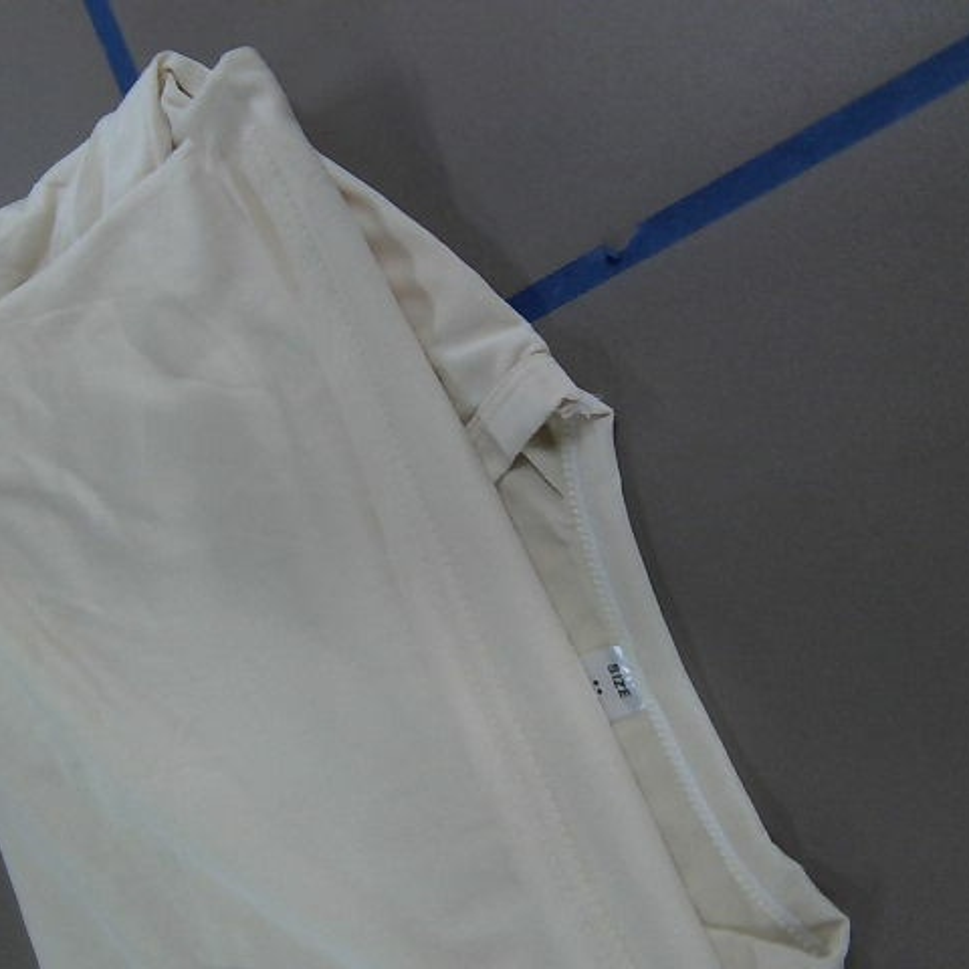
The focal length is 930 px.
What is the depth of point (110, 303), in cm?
32.2
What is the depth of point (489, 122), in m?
0.280
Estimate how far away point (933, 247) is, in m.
0.230
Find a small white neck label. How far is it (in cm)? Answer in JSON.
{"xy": [606, 667], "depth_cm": 26.9}
